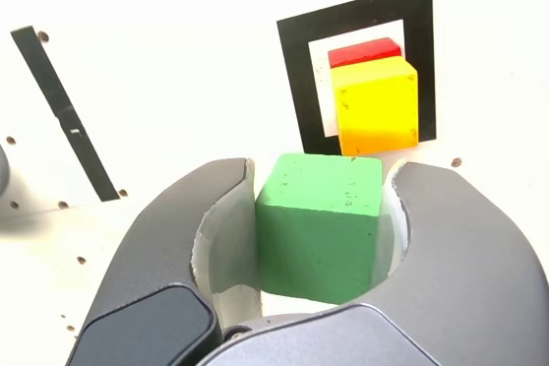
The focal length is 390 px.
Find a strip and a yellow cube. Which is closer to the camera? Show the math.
Strip: at (63, 111), depth ≈ 30.8 cm
Yellow cube: at (375, 106), depth ≈ 19.6 cm
Depths: 19.6 < 30.8
Closer to the camera: yellow cube
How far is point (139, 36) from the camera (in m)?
0.27
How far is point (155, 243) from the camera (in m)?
0.09
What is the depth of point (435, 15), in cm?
24.2
